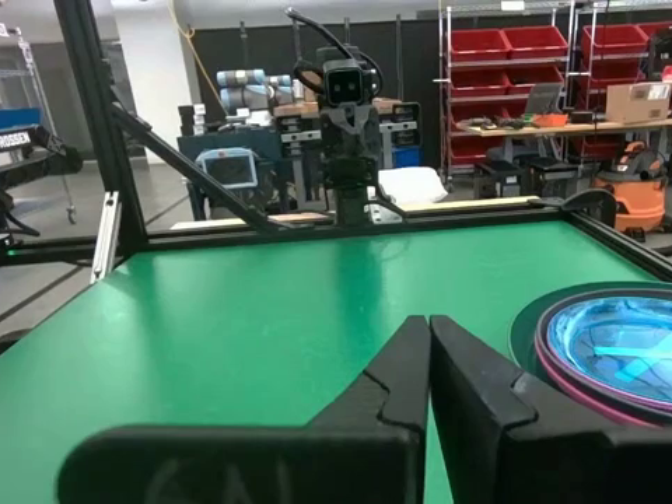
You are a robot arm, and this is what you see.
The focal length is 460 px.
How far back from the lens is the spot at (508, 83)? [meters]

3.09m.

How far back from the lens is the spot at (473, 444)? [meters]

0.07m.

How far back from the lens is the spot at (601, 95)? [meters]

3.00m.

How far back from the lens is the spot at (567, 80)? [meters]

3.03m.

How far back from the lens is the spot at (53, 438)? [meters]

0.35m.

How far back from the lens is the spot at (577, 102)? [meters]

3.08m.

